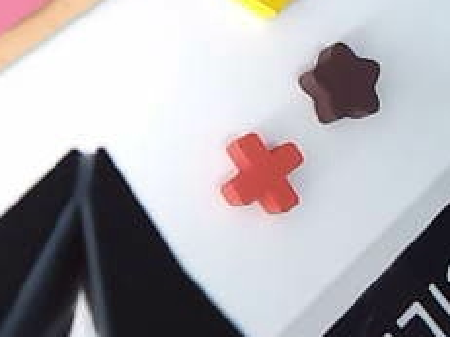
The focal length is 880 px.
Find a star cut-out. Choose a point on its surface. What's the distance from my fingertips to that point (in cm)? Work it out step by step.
Where the fingertips would meet: at (94, 175), depth ≈ 13.7 cm
Star cut-out: at (339, 84), depth ≈ 37.2 cm
Forward = object depth − fingertip depth = 37.2 − 13.7 = 23.5 cm
Right of the fingertips ≈ 9.4 cm
Down from the fingertips ≈ -0.4 cm
Straight-line distance = √(forward² + right² + down²) = √(23.5² + 9.4² + (-0.4)²) = 25.3 cm
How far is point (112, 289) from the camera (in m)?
0.095
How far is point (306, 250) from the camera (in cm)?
36.4
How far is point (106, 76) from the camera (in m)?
0.352
